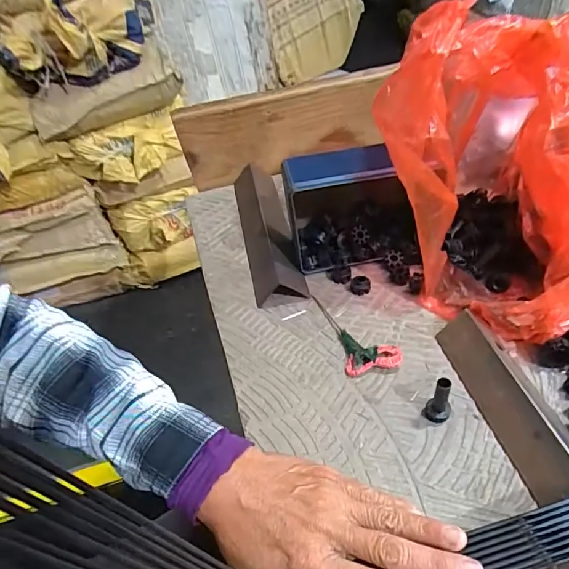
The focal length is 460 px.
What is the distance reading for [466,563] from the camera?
8.75 inches

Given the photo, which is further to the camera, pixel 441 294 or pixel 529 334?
pixel 441 294

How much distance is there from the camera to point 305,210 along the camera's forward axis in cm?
50.7

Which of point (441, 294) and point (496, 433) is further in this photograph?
point (441, 294)

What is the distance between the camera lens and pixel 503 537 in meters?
0.235

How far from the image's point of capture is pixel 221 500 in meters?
0.267

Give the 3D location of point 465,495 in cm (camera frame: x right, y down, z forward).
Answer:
(11.7, 13.7, 27.6)

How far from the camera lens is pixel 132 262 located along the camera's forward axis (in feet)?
6.297

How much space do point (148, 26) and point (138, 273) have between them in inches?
37.08

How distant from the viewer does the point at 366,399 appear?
34.3 centimetres

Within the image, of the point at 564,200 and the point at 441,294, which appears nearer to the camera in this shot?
the point at 564,200

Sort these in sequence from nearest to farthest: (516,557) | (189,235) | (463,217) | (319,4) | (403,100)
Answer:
(516,557) → (403,100) → (463,217) → (189,235) → (319,4)

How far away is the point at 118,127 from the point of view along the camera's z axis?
165.0 cm

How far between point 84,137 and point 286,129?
4.062 feet

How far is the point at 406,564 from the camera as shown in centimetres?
22.7

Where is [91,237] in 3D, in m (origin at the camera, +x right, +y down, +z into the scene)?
(-0.673, -0.153, 1.769)

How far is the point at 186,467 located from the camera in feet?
0.907

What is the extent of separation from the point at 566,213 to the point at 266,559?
1.084 ft

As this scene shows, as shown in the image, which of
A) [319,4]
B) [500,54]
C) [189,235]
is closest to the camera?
[500,54]

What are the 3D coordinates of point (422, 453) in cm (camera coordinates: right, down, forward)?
(9.6, 11.8, 30.2)

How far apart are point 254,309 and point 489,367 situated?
21.5 centimetres

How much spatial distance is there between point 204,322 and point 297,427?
4.405 ft

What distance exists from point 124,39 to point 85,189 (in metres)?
0.497
